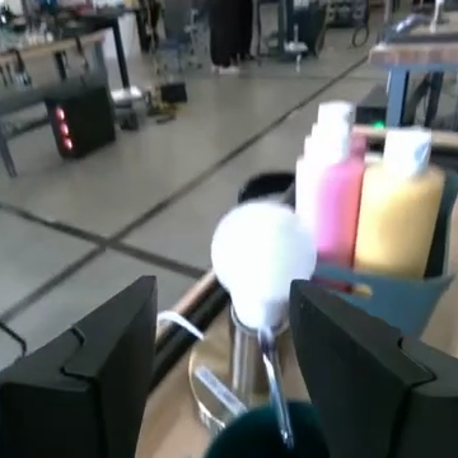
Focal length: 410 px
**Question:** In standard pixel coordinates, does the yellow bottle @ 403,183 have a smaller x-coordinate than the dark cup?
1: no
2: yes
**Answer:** 1

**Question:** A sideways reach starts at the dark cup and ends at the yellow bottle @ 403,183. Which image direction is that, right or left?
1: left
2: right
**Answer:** 2

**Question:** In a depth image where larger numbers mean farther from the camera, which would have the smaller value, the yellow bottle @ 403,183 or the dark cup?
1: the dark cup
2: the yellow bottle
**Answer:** 1

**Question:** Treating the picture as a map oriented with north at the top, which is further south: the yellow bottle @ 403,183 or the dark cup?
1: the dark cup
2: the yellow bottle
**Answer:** 1

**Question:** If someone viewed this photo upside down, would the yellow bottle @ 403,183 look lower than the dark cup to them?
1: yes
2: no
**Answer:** 1

